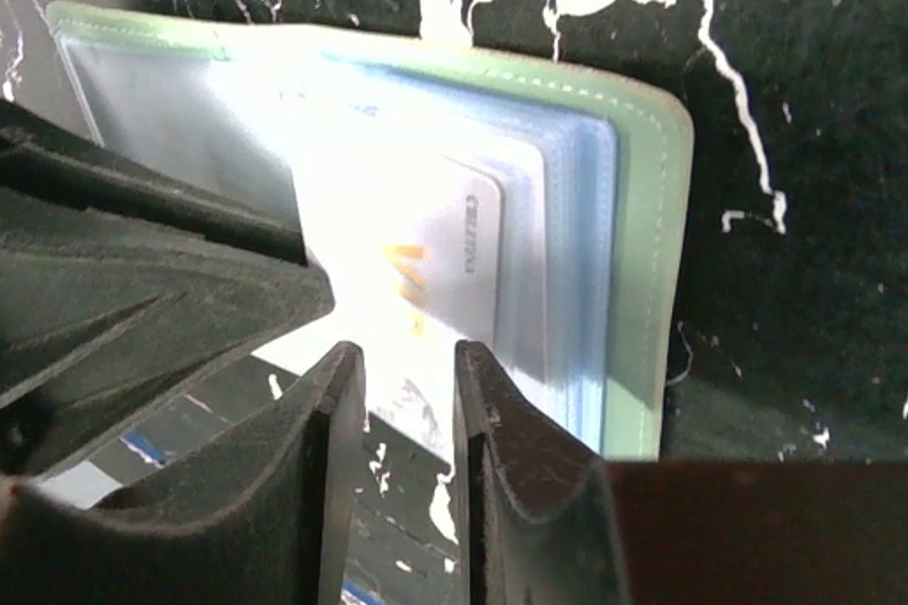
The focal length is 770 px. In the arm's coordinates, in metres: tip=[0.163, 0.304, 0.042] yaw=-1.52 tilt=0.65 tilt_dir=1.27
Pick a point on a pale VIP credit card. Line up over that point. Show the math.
Pale VIP credit card: at (402, 210)
Where the gripper would land: (446, 314)
Gap right in the image ≈ -0.012 m
Gap up in the image ≈ 0.022 m
Image right, in the arm's axes = (cos(yaw), sin(yaw)) = (cos(-1.52), sin(-1.52)) = (0.051, -0.999)
Image up, in the arm's axes = (-sin(yaw), cos(yaw)) = (0.999, 0.051)
Move = gap right * image right + gap up * image up = -0.012 * (0.051, -0.999) + 0.022 * (0.999, 0.051) = (0.021, 0.013) m
Target = tip + move = (0.163, 0.304) + (0.021, 0.013) = (0.184, 0.317) m
Length of the move = sqrt(0.021^2 + 0.013^2) = 0.025 m
Lined up already (within 0.02 m)? 0.025 >= 0.02, so no
